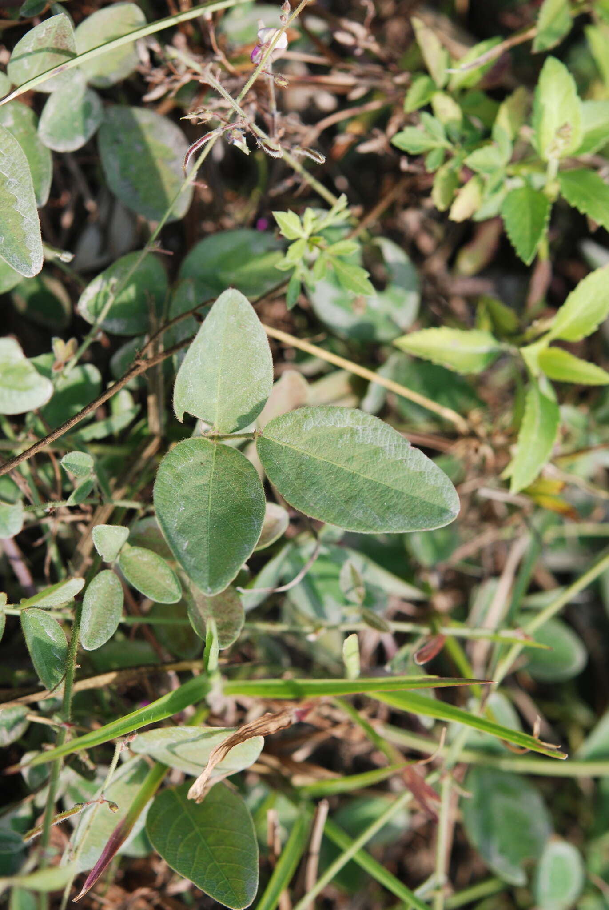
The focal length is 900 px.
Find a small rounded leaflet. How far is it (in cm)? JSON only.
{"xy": [101, 610], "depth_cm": 23.2}
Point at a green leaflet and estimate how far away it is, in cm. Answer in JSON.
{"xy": [354, 472], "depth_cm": 22.8}
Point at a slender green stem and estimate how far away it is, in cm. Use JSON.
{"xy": [65, 719], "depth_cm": 23.4}
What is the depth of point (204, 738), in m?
0.235
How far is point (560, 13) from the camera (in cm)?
29.8
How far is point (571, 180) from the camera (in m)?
0.277
